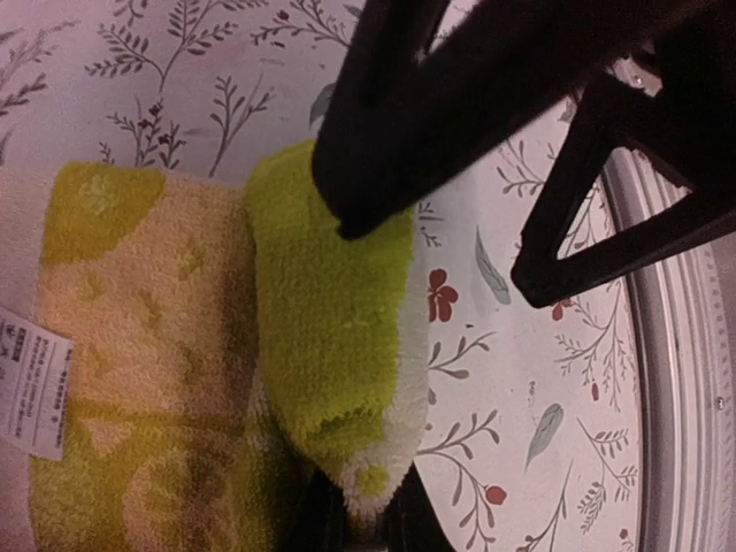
Measure how much further back point (331, 60) is relative to point (665, 224). (in cm) Answer in JSON.
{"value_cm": 6.6}

Let me know how far beyond point (137, 283) point (234, 73) sits along the viewing direction. (in cm) Answer in JSON.
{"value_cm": 4.8}

What distance separates point (232, 470) from the camera? (in cm) Answer in JSON.
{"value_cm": 8.4}

Based on this photo, what's the distance between point (137, 283) and point (232, 470)? (in cm) Answer in JSON.
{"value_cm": 5.0}

Could you estimate how far point (75, 191) is from the camera? (in cm) Answer in JSON.
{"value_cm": 7.4}

Compute the depth of point (128, 432) in camera coordinates. (in cm) Answer in JSON.
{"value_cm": 7.6}

